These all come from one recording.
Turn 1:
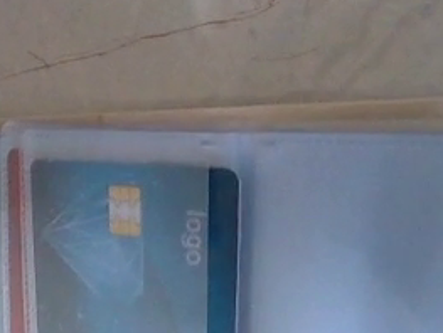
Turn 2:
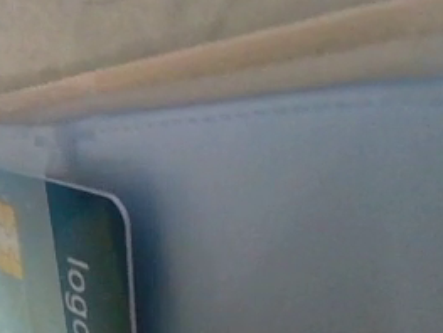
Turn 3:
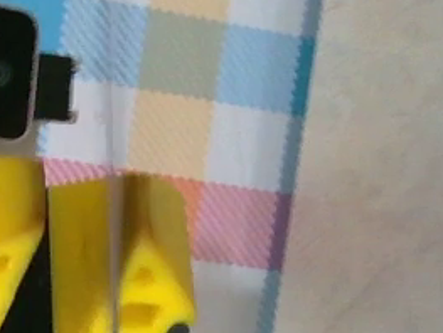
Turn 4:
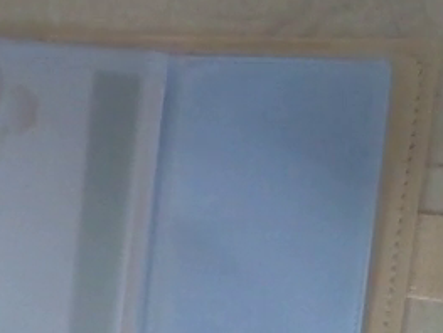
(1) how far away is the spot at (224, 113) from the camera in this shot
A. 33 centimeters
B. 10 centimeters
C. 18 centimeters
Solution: C
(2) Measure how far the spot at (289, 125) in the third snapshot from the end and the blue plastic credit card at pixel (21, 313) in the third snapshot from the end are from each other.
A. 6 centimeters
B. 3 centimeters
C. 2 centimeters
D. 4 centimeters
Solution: A
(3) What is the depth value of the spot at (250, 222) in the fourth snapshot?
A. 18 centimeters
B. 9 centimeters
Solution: A
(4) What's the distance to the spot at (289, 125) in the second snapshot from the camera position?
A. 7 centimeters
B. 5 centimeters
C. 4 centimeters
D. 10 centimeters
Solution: A
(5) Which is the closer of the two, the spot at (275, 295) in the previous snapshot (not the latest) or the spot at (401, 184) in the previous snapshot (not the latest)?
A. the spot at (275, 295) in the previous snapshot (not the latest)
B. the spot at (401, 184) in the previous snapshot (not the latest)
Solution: B
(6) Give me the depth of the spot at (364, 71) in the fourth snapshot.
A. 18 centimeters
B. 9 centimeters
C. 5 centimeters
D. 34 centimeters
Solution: A
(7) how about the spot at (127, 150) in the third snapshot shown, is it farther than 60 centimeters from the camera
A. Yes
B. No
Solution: A
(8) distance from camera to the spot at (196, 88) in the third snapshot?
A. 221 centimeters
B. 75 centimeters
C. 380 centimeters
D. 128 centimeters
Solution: B
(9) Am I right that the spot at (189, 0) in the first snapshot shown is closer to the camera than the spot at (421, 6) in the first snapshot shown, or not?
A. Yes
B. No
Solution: B
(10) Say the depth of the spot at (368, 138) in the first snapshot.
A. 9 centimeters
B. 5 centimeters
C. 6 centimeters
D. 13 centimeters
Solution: D
